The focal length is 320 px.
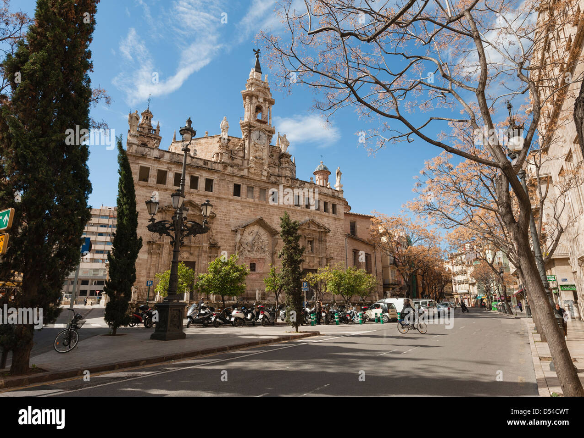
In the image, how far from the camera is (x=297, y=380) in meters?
5.72

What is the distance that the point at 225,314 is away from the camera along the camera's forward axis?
18881 mm

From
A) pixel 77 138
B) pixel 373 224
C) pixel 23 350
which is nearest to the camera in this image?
pixel 23 350

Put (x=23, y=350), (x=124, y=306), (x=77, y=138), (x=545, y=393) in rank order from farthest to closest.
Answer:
(x=124, y=306)
(x=77, y=138)
(x=23, y=350)
(x=545, y=393)

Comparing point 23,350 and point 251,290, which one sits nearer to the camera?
point 23,350

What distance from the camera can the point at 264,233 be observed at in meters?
33.0

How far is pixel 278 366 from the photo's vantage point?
7.12m

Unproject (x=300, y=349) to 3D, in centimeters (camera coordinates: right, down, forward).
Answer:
(27, 402, 990)

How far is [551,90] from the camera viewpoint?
8.70 metres

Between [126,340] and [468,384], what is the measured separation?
35.1 feet

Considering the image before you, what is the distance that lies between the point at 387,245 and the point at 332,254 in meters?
7.66

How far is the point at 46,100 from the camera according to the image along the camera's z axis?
687 centimetres

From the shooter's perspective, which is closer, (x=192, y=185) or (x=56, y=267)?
(x=56, y=267)

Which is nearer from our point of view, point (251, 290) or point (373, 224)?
point (251, 290)

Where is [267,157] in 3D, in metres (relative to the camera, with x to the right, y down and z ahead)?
(-2.72, -6.83, 35.33)

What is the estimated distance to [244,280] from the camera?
2405 centimetres

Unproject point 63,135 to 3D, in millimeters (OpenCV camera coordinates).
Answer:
(-4924, -1795, 6952)

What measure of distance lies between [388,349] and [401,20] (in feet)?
28.6

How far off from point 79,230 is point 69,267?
822mm

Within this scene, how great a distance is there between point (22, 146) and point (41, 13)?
3.22 m

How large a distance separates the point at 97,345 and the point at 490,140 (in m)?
12.0

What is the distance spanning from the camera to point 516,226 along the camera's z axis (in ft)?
17.3

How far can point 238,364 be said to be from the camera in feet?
24.2
